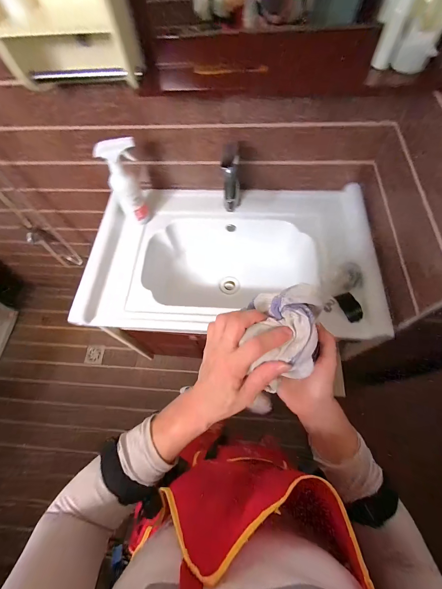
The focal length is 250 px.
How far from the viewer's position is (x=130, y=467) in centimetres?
27.6

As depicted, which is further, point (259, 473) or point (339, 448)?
point (259, 473)

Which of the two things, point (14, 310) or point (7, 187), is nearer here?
point (7, 187)

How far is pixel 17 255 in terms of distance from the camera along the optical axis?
4.558ft

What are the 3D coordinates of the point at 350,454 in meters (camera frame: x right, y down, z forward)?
(0.145, 0.180, 0.279)

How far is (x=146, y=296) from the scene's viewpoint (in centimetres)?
64.8

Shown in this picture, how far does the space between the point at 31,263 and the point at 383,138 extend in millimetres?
1757

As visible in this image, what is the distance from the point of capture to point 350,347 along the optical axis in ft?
2.353

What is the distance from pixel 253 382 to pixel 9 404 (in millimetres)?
1343

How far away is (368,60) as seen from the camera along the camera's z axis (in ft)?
1.492

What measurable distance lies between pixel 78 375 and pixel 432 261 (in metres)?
1.626

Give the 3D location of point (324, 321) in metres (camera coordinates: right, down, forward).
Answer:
(0.257, 0.066, 0.621)

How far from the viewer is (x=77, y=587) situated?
8.47 inches

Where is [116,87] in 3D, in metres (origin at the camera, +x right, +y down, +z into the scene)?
(-0.227, -0.452, 0.543)

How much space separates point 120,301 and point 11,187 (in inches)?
23.36

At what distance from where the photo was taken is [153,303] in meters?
0.650

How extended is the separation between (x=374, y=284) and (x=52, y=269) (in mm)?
1753

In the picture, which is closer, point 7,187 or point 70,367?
point 7,187

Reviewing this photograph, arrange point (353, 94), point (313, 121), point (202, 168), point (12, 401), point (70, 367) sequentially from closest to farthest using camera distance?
point (353, 94) → point (313, 121) → point (202, 168) → point (12, 401) → point (70, 367)

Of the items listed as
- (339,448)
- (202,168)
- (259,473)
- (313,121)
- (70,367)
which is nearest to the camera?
(339,448)

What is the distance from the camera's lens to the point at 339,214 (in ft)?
2.237

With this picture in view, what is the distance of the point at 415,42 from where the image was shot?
0.418 m

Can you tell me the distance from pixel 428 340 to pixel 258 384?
41.1cm
